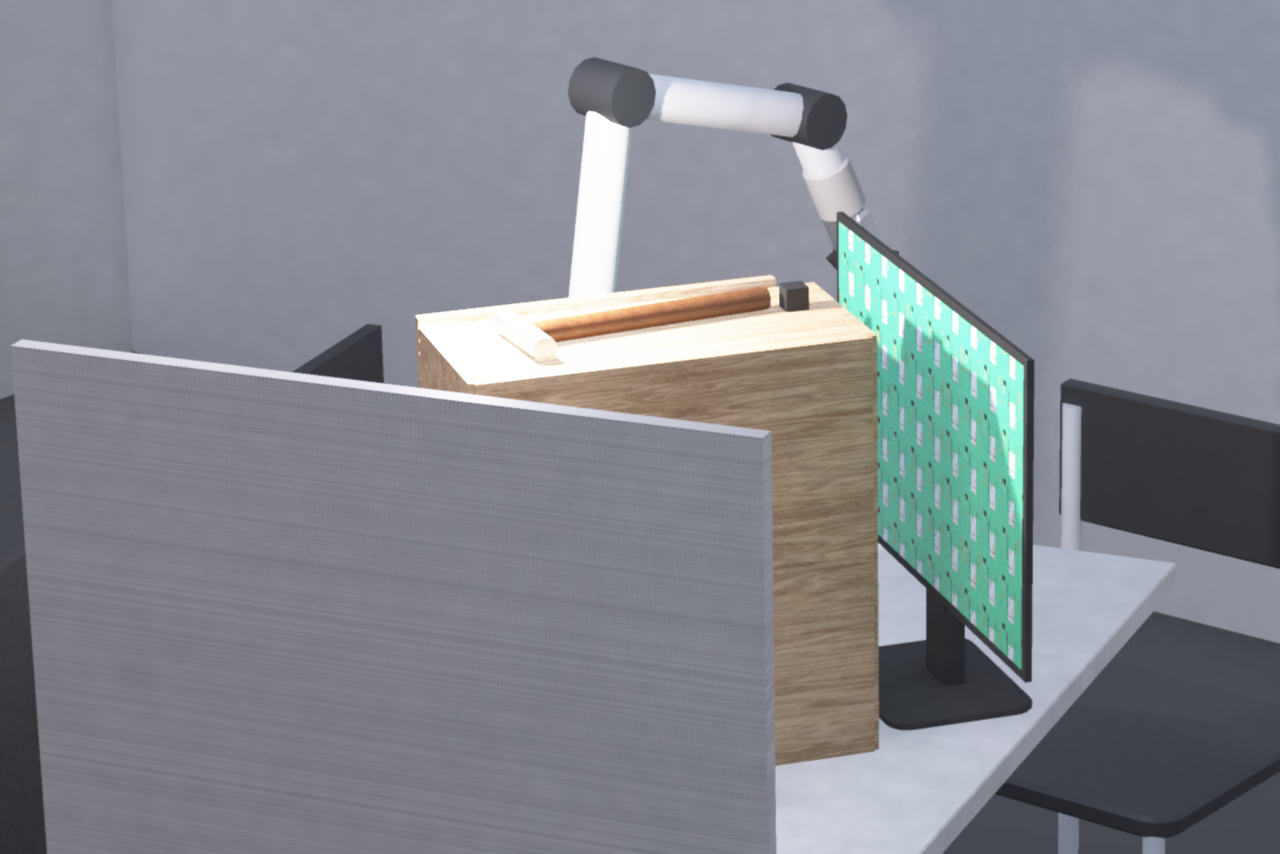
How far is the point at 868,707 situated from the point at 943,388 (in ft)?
1.15

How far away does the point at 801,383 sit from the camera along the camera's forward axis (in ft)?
15.06

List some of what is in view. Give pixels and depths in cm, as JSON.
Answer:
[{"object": "monitor", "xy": [948, 487], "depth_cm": 477.1}, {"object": "hammer", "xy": [623, 319], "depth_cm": 461.6}]

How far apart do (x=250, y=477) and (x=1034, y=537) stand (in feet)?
11.75

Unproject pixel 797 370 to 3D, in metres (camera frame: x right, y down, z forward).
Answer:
(0.162, -0.058, 4.584)

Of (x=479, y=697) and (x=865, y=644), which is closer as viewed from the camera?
(x=479, y=697)

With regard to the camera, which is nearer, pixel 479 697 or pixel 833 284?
pixel 479 697

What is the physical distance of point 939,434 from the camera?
4779 mm

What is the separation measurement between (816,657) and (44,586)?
2.822ft

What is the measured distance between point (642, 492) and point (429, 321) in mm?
792

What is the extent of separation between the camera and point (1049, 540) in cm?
757.4

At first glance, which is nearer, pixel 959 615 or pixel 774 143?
pixel 959 615

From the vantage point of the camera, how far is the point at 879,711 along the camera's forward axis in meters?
4.83

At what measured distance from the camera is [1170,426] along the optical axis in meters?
5.88

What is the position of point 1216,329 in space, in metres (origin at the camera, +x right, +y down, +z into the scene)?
(0.938, -0.159, 7.238)

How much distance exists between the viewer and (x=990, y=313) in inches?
296.18

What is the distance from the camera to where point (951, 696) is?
486.4cm

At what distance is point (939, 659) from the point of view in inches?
192.67
